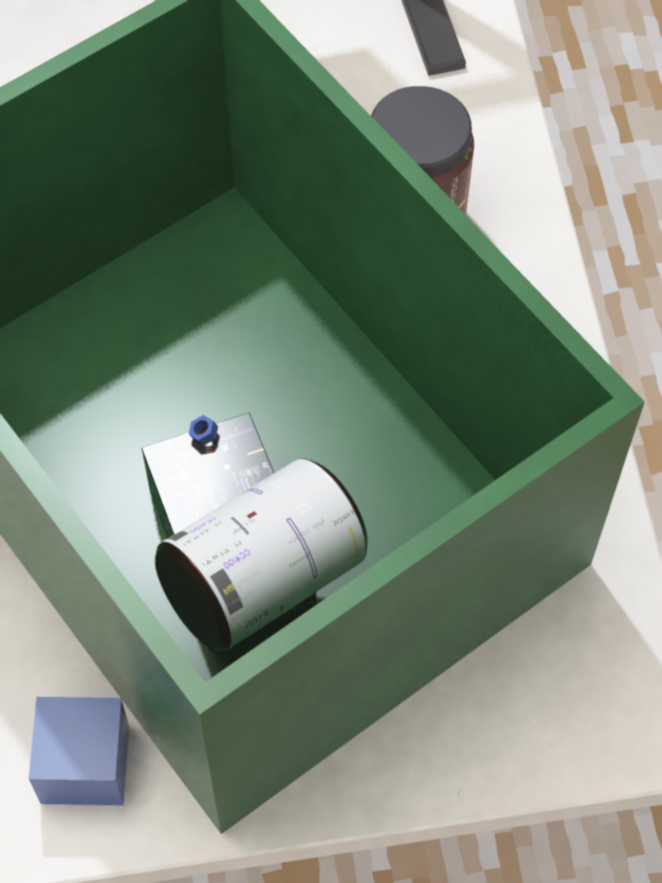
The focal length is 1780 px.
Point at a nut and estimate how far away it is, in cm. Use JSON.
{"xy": [197, 428], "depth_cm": 114.1}
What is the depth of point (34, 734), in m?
1.06
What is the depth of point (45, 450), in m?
1.21
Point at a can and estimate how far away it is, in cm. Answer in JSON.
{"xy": [261, 554], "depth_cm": 102.5}
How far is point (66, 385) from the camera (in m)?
1.23
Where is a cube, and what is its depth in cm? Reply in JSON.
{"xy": [79, 751], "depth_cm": 106.0}
